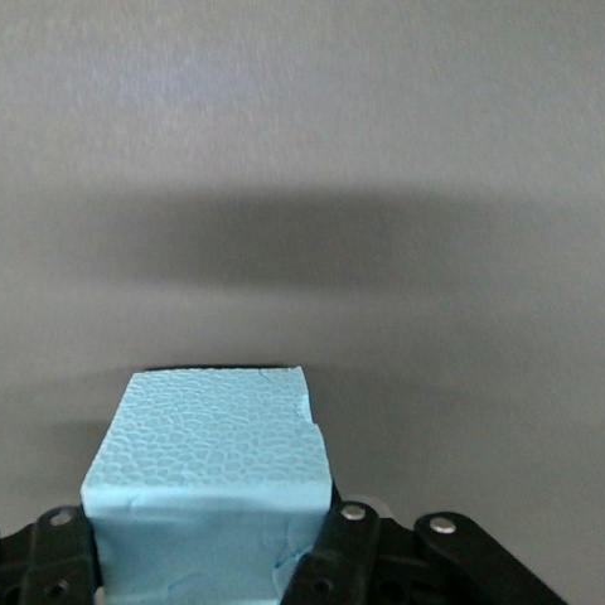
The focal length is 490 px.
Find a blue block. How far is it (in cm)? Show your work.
Position in the image: (207, 490)
Endpoints: (82, 486), (330, 486)
Span in pixels = 330 - 82 = 248 px
Physical span ~ 5.6 cm
Distance = focal length * physical span / span in pixels = 490 * 5.6 / 248 = 11.1 cm
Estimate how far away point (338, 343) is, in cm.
15.9
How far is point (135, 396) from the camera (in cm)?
14.6
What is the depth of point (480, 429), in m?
0.17
